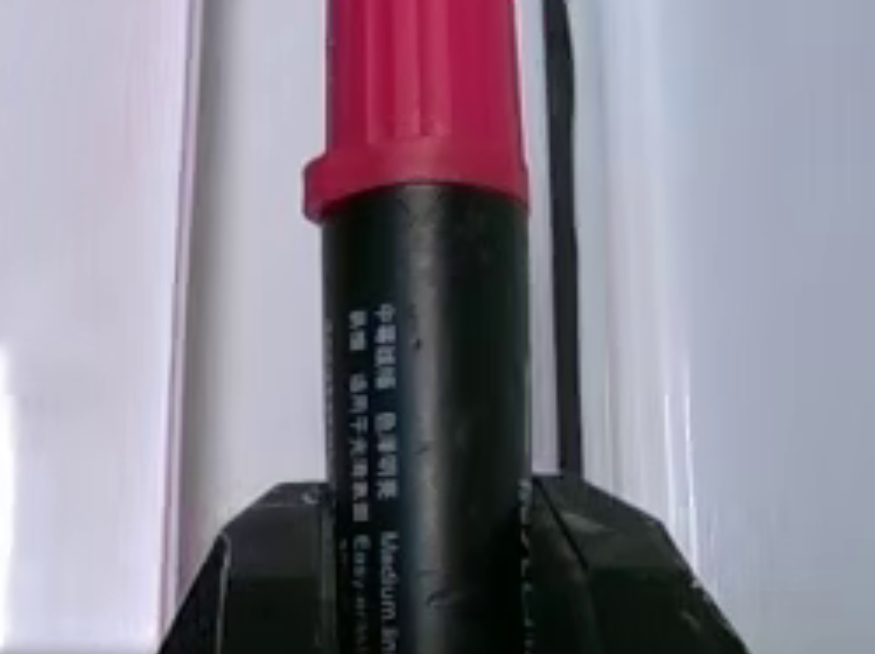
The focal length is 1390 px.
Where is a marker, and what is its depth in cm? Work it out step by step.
Pixel: (421, 169)
Opposite edges: (335, 505), (521, 504)
Span in the image = √((521 − 335)² + (505 − 504)²) = 186 px
True span ≈ 1.5 cm
Distance from the camera = focal length × true span / span in the image = 1390 × 1.5 / 186 = 11.2 cm
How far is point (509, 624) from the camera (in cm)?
11.1
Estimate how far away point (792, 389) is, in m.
0.151
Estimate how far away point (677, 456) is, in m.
0.162
